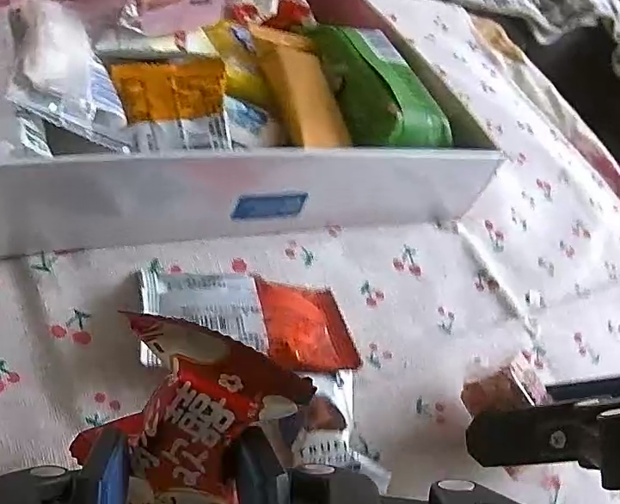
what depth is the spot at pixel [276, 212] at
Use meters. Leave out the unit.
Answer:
0.259
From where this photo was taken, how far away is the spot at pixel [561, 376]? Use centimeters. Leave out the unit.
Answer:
27.9
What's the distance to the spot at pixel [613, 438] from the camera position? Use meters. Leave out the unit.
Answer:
0.138
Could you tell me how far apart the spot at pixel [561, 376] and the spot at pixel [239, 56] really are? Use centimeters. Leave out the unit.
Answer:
21.7
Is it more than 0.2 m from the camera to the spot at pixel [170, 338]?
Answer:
no
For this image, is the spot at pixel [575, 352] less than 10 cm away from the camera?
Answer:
no
